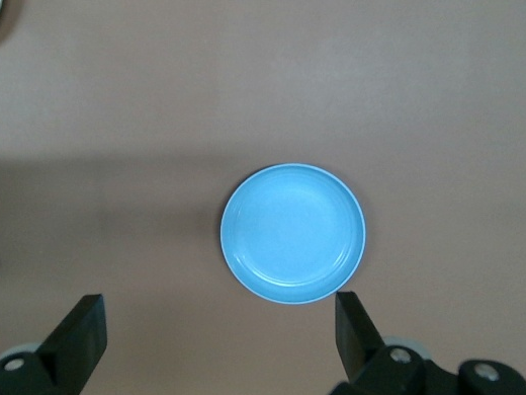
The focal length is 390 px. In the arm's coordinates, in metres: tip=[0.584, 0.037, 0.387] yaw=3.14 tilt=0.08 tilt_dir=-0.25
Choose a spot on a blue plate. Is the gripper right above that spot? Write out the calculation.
Blue plate: at (292, 230)
Where the gripper would land: (257, 173)
Error right in the image ≈ 0.047 m
Error up in the image ≈ -0.083 m
Image right, in the arm's axes = (cos(yaw), sin(yaw)) = (cos(3.14), sin(3.14)) = (-1.000, 0.002)
Image up, in the arm's axes = (-sin(yaw), cos(yaw)) = (-0.002, -1.000)
Move = error right × image right + error up × image up = 0.047 × (-1.000, 0.002) + (-0.083) × (-0.002, -1.000) = (-0.047, 0.083) m
Goal = tip + move = (0.584, 0.037) + (-0.047, 0.083) = (0.537, 0.120) m
Distance to move = √((-0.047)² + 0.083²) = 0.095 m
Lined up (within 0.02 m)? 0.095 ≥ 0.02, so no
